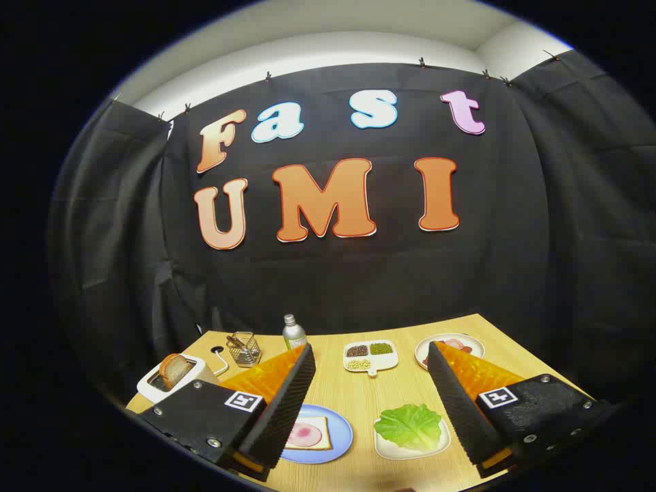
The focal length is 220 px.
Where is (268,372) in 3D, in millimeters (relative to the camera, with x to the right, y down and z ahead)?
(-37, 79, 105)

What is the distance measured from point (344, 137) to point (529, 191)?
2.600 feet

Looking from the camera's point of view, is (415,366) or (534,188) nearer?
(415,366)

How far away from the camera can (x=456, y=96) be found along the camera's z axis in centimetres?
64.5

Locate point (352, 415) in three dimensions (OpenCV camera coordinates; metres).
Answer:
(0.029, 0.414, 0.344)

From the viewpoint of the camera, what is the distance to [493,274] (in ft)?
2.28

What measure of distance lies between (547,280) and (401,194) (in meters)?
0.78

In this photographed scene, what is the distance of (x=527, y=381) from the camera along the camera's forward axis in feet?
0.16

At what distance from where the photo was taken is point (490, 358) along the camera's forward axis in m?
0.42

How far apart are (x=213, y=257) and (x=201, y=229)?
16.1 centimetres

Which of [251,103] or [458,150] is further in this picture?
[251,103]

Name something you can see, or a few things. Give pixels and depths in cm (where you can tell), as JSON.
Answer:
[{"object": "ruffled green lettuce leaf", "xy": [408, 425]}, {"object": "pale wooden tabletop", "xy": [365, 393], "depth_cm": 42.0}, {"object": "round white plate", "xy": [451, 346]}, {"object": "white divided dish", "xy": [372, 358], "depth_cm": 55.3}, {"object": "small wire basket", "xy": [246, 354]}, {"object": "round light-blue plate", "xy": [337, 447]}]

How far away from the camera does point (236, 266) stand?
903 millimetres

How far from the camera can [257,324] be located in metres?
0.93

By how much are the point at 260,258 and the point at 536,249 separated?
44.94 inches

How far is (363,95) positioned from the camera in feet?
2.36

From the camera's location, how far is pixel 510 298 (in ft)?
2.19
